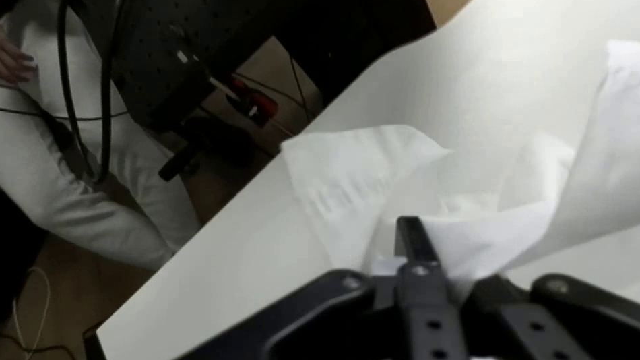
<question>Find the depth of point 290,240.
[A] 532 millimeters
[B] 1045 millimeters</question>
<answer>A</answer>
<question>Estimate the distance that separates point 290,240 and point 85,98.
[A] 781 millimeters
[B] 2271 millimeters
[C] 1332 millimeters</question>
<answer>A</answer>
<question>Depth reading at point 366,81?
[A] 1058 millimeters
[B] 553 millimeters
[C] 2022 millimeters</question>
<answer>B</answer>
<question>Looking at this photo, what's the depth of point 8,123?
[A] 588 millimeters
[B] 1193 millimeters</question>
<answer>B</answer>
